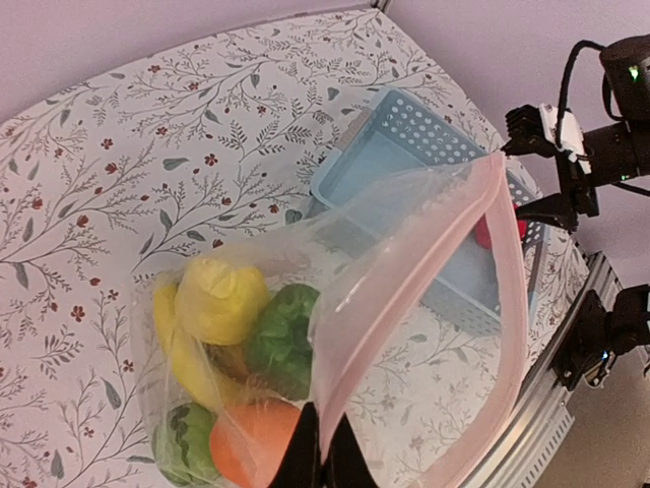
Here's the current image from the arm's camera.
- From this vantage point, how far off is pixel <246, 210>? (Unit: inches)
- 15.3 inches
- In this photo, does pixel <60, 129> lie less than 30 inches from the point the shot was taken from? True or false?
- True
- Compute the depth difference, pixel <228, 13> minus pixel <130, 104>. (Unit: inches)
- 3.2 inches
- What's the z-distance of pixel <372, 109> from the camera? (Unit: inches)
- 15.2 inches
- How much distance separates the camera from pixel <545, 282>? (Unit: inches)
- 18.9 inches
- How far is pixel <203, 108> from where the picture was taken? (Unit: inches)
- 16.8 inches
